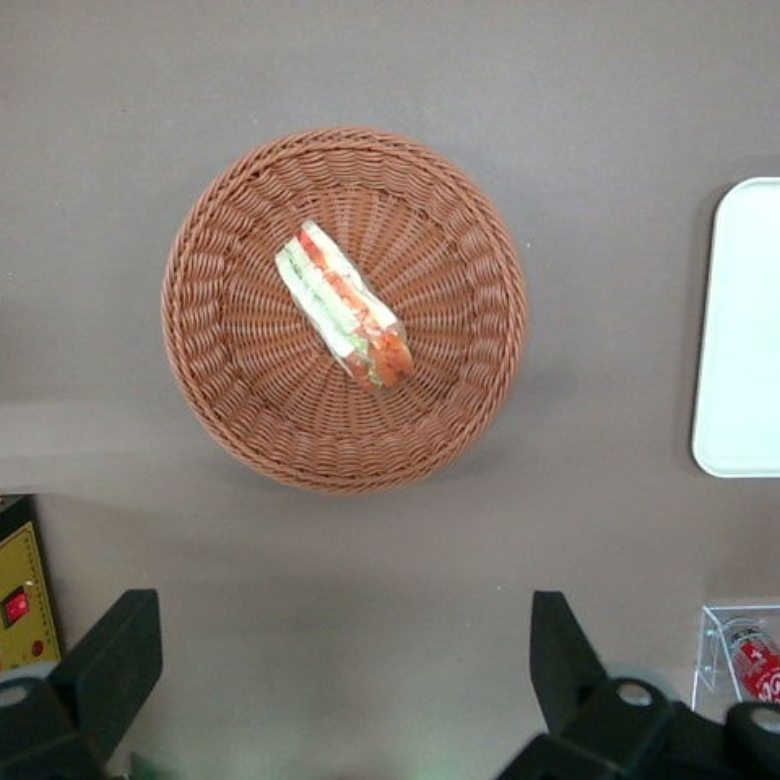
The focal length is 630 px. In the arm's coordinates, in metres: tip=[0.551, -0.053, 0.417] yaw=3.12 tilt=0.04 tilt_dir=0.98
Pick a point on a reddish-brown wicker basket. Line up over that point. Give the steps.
Reddish-brown wicker basket: pixel (260, 381)
Where the gripper would land: (387, 382)
Error right in the picture ≈ -0.115 m
Error up in the picture ≈ -0.010 m
Picture right, in the arm's axes = (cos(yaw), sin(yaw)) = (cos(3.12), sin(3.12)) = (-1.000, 0.022)
Picture up, in the arm's axes = (-sin(yaw), cos(yaw)) = (-0.022, -1.000)
Move = error right * picture right + error up * picture up = -0.115 * (-1.000, 0.022) + (-0.010) * (-0.022, -1.000) = (0.115, 0.007) m
Target = tip + move = (0.551, -0.053) + (0.115, 0.007) = (0.666, -0.046) m
Distance to move = sqrt(0.115^2 + 0.007^2) = 0.115 m
Lined up to begin with (within 0.02 m)? 0.115 >= 0.02, so no
